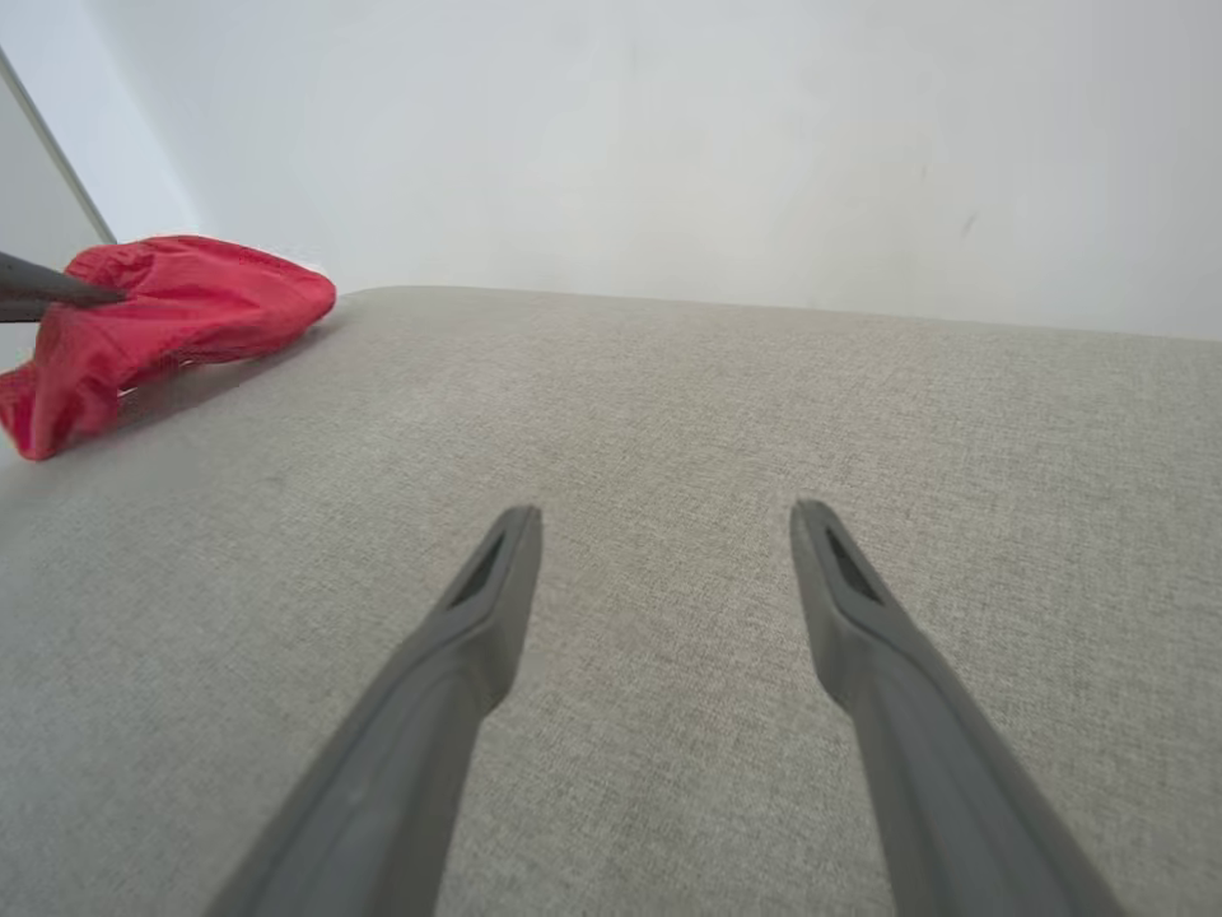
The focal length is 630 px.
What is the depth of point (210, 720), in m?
0.18
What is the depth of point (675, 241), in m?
0.58
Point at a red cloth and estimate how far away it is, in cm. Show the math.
Location: (220, 303)
Edges: (115, 246), (173, 371)
Size in the image = sqrt((173 - 115)^2 + (371 - 246)^2) = 138 px
Actual size ≈ 8.5 cm
Distance = focal length * actual size / size in the image = 630 * 8.5 / 138 = 38.8 cm
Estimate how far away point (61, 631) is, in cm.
23.3
